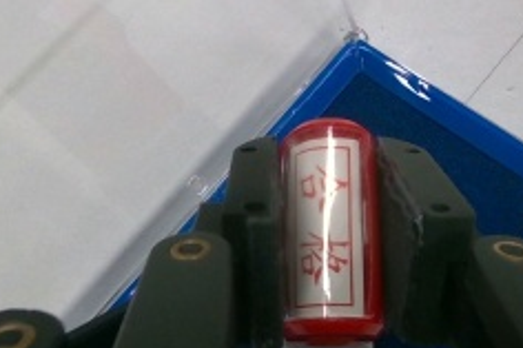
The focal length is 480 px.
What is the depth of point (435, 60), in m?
0.161
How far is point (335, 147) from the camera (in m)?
0.106
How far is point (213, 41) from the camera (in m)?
0.172
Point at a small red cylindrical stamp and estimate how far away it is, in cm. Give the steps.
Location: (329, 147)
Opposite edges: (330, 120), (333, 344)
Size in pixels = √((333 − 330)² + (344 − 120)²) = 224 px
Actual size ≈ 4.9 cm
Distance = focal length × actual size ÷ size in pixels = 480 × 4.9 ÷ 224 = 10.5 cm
